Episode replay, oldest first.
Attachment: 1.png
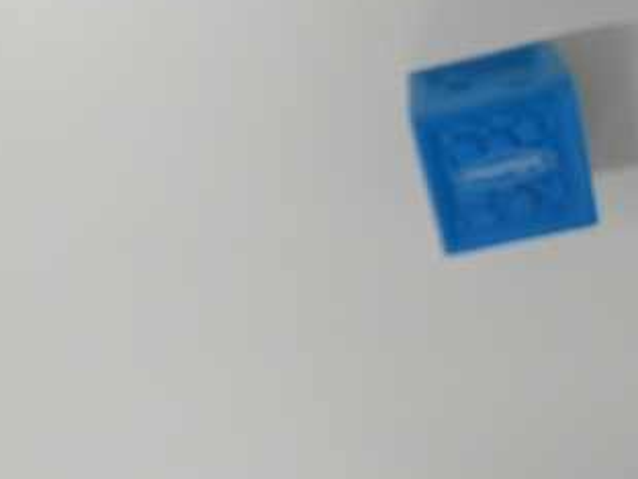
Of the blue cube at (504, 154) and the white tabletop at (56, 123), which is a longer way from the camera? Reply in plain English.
For the blue cube at (504, 154) versus the white tabletop at (56, 123), the deeper object is the white tabletop.
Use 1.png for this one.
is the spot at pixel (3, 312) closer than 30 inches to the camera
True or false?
true
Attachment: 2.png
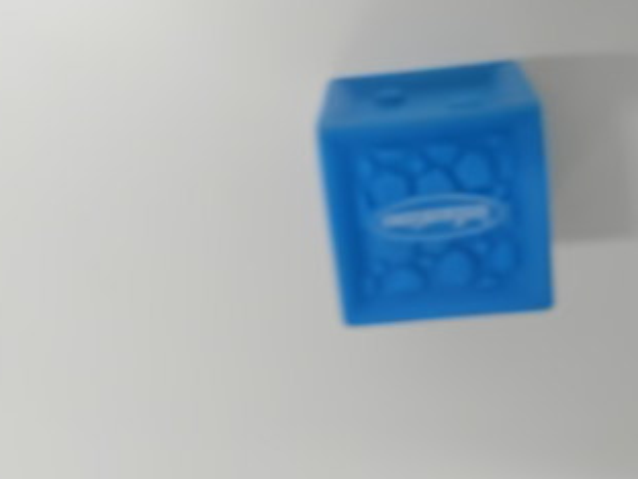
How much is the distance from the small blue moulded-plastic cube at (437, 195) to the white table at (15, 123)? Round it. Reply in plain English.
Straight-line distance, the small blue moulded-plastic cube at (437, 195) to the white table at (15, 123): 5 inches.
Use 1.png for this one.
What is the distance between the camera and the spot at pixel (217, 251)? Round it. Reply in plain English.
The distance between the lens and the spot at pixel (217, 251) is 16 inches.
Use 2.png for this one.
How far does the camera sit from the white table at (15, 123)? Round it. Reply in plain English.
From where the picture was taken, the white table at (15, 123) is about 12 inches away.
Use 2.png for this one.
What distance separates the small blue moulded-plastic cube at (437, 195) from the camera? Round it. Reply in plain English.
The image puts the small blue moulded-plastic cube at (437, 195) at a depth of 10 inches.
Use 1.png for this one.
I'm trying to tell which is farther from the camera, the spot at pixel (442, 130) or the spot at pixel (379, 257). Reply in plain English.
Seen from the camera, of the spot at pixel (442, 130) and the spot at pixel (379, 257) the further one is the spot at pixel (379, 257).
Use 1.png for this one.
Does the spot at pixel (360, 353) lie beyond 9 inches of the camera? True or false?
true
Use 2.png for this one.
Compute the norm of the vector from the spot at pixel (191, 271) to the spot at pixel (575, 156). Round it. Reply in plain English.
The real-world distance between the spot at pixel (191, 271) and the spot at pixel (575, 156) is approximately 5 inches.
